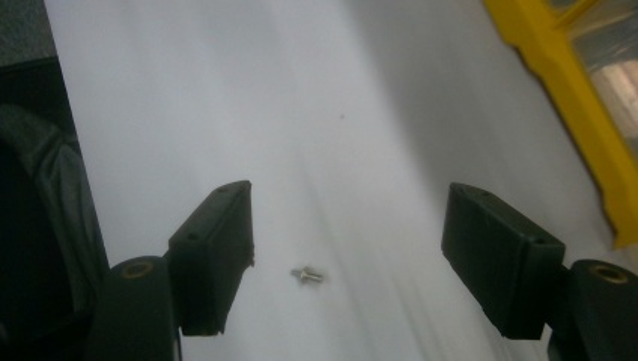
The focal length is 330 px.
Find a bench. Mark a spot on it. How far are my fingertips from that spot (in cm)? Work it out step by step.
Where the fingertips would meet: at (344, 199), depth ≈ 11.2 cm
Bench: at (301, 113), depth ≈ 19.1 cm
Ahead = object depth - fingertip depth = 19.1 - 11.2 = 7.9 cm
Right of the fingertips ≈ -1.9 cm
Down from the fingertips ≈ -4.5 cm
Total distance = √(ahead² + right² + down²) = √(7.9² + (-1.9)² + (-4.5)²) = 9.3 cm
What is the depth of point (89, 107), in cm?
18.1
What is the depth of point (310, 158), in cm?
18.6
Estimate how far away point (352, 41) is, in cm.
20.4
